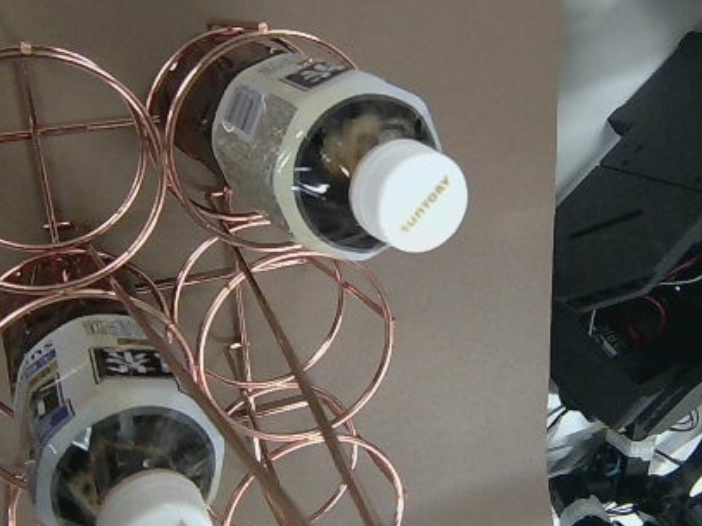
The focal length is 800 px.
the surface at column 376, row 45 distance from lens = 0.435 meters
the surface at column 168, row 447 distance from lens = 0.275 meters
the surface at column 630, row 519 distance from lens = 0.678 meters
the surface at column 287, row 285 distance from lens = 0.454 meters
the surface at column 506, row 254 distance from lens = 0.505 meters
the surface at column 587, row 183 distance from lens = 0.600 meters
